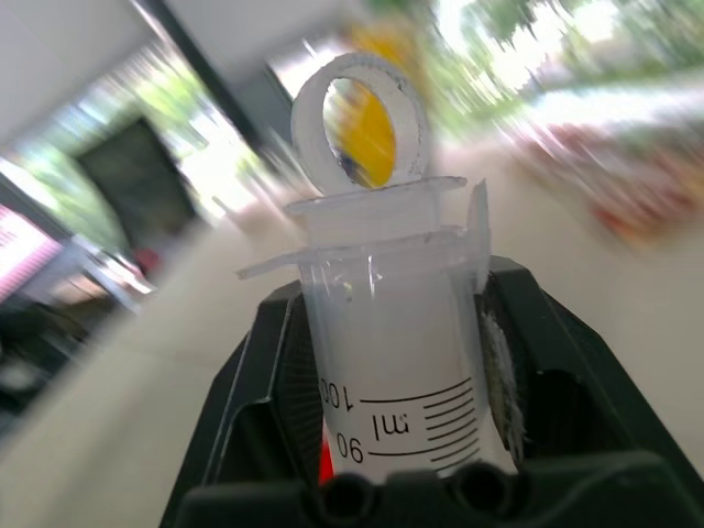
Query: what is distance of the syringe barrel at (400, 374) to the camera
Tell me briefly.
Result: Maybe 80 mm.
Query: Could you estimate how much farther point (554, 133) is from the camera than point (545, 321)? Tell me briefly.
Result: Roughly 330 mm.
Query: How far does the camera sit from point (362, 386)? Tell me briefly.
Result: Looks like 82 mm.
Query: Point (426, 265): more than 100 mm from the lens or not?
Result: No.
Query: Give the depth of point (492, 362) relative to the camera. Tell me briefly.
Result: Looks like 81 mm.
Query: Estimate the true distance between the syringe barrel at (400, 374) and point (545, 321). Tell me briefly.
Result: That's roughly 27 mm.
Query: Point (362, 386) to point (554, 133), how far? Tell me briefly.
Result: They're about 395 mm apart.
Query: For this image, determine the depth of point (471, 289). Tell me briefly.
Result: The camera is 83 mm from point (471, 289).
